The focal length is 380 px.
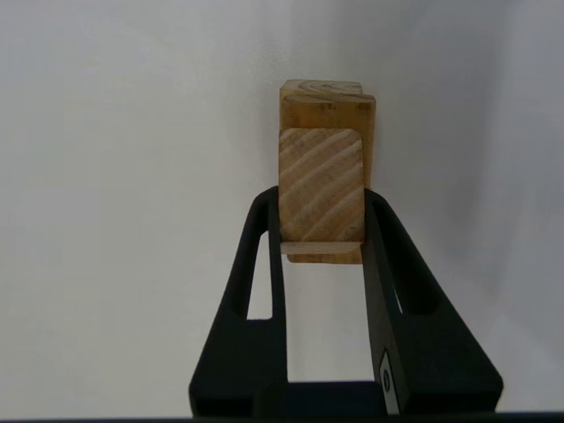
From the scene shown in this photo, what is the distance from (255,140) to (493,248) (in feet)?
0.403

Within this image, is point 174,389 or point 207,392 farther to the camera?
point 174,389

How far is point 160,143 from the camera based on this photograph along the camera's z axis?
17.7cm

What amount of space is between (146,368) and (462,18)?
0.855 feet

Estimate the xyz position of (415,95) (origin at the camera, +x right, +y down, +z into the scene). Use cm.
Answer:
(5.4, -4.7, 15.1)

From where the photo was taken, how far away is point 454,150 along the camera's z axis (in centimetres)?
15.8

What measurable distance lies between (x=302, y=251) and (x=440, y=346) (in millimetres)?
57

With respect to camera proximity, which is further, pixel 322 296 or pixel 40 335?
pixel 40 335

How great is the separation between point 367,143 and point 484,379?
2.82 inches

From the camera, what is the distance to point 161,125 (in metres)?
0.173

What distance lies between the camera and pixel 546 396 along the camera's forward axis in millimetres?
213

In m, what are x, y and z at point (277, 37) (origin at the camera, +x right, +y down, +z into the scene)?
(-0.002, -0.068, 0.150)

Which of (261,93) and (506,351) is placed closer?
(261,93)

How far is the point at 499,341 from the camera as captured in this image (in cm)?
20.0

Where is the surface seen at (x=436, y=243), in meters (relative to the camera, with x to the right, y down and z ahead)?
(0.074, 0.015, 0.179)

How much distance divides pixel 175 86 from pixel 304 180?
0.088 metres

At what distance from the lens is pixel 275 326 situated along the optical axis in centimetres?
7.9

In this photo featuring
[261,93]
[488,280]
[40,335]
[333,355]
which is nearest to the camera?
[261,93]

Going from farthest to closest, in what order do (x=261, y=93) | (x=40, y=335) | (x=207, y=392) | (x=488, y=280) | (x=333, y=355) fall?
(x=40, y=335) > (x=333, y=355) > (x=488, y=280) > (x=261, y=93) > (x=207, y=392)

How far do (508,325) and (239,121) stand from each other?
17.2cm

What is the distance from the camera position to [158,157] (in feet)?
0.594

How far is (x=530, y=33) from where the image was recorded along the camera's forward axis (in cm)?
13.6

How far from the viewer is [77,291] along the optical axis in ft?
0.747
